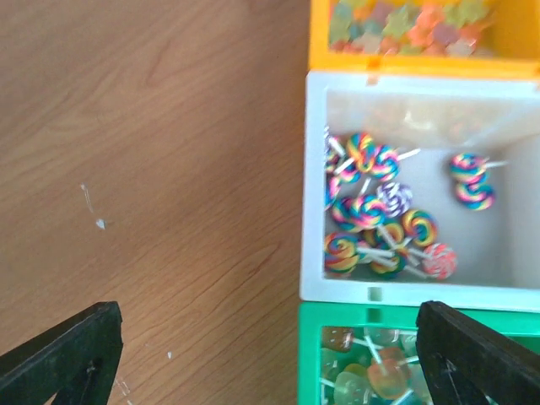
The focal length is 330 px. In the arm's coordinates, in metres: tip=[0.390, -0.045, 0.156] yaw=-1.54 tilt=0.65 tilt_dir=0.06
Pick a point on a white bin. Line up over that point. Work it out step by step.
White bin: at (422, 177)
Spot straight below the gripper: (273, 295)
Offset right in the image ≈ 0.111 m
Offset up in the image ≈ 0.085 m
Image right, in the arm's axes = (cos(yaw), sin(yaw)) = (cos(-1.54), sin(-1.54)) = (0.031, -1.000)
Image up, in the arm's axes = (-sin(yaw), cos(yaw)) = (1.000, 0.031)
Move = offset right × image right + offset up × image up = 0.111 × (0.031, -1.000) + 0.085 × (1.000, 0.031) = (0.088, -0.108) m
Target = tip + move = (0.390, -0.045) + (0.088, -0.108) = (0.478, -0.153) m
Length of the move = √(0.088² + (-0.108)²) = 0.139 m
Lined up to begin with (within 0.02 m)? 0.139 ≥ 0.02, so no
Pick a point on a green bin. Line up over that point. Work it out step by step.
Green bin: at (371, 363)
Spot straight below the gripper: (273, 295)
Offset right in the image ≈ 0.064 m
Offset up in the image ≈ -0.042 m
Image right, in the arm's axes = (cos(yaw), sin(yaw)) = (cos(-1.54), sin(-1.54)) = (0.031, -1.000)
Image up, in the arm's axes = (-sin(yaw), cos(yaw)) = (1.000, 0.031)
Move = offset right × image right + offset up × image up = 0.064 × (0.031, -1.000) + (-0.042) × (1.000, 0.031) = (-0.040, -0.065) m
Target = tip + move = (0.390, -0.045) + (-0.040, -0.065) = (0.350, -0.110) m
Length of the move = √((-0.040)² + (-0.065)²) = 0.076 m
Lined up to begin with (within 0.02 m)? 0.076 ≥ 0.02, so no
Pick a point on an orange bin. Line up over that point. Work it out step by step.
Orange bin: at (405, 21)
Spot straight below the gripper: (273, 295)
Offset right in the image ≈ 0.105 m
Offset up in the image ≈ 0.211 m
Image right, in the arm's axes = (cos(yaw), sin(yaw)) = (cos(-1.54), sin(-1.54)) = (0.031, -1.000)
Image up, in the arm's axes = (-sin(yaw), cos(yaw)) = (1.000, 0.031)
Move = offset right × image right + offset up × image up = 0.105 × (0.031, -1.000) + 0.211 × (1.000, 0.031) = (0.214, -0.098) m
Target = tip + move = (0.390, -0.045) + (0.214, -0.098) = (0.604, -0.143) m
Length of the move = √(0.214² + (-0.098)²) = 0.235 m
Lined up to begin with (within 0.02 m)? 0.235 ≥ 0.02, so no
